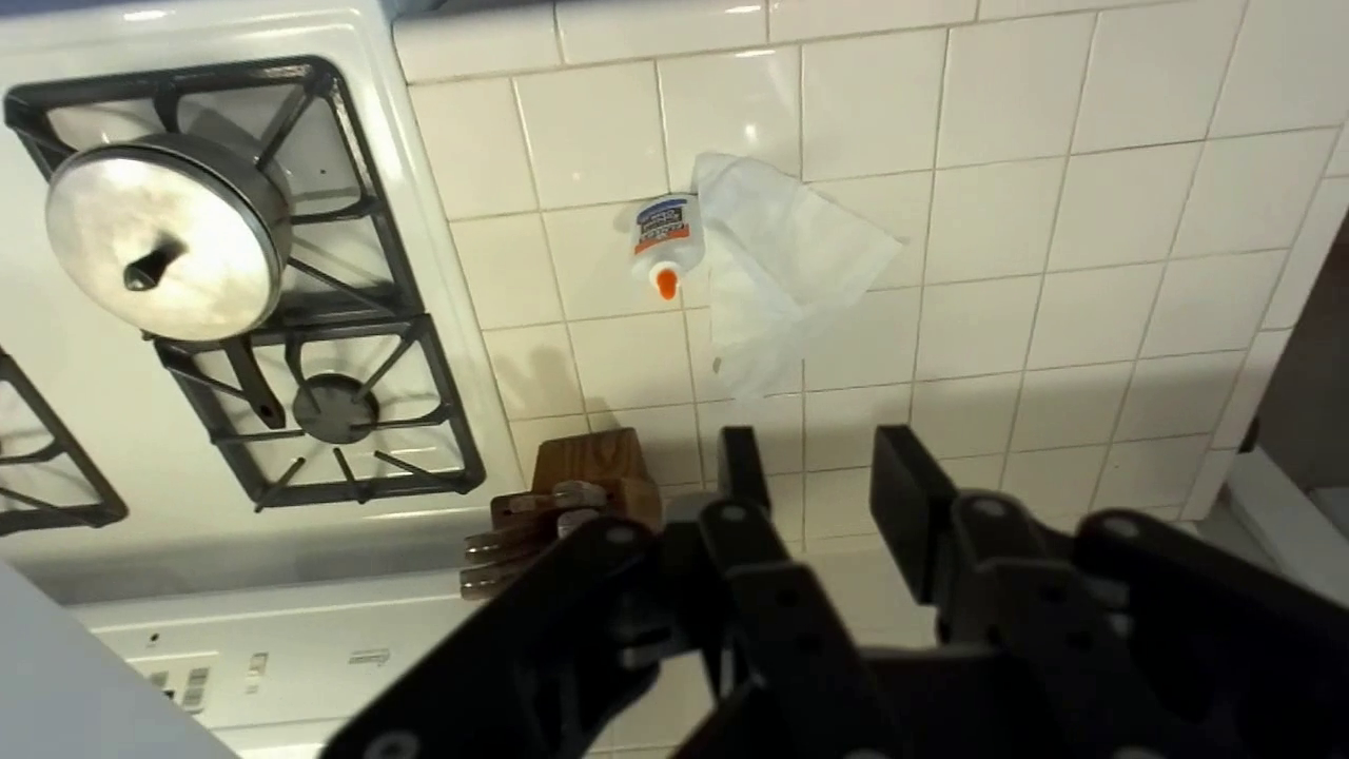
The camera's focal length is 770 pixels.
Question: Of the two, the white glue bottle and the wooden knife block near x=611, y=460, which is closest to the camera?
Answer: The white glue bottle.

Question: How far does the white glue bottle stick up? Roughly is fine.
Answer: About 13 cm.

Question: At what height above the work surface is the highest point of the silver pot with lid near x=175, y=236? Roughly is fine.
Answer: About 13 cm.

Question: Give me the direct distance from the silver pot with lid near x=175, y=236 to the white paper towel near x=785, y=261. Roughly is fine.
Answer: About 48 cm.

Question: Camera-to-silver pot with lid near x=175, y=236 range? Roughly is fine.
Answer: About 56 cm.

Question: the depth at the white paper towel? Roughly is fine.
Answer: About 69 cm.

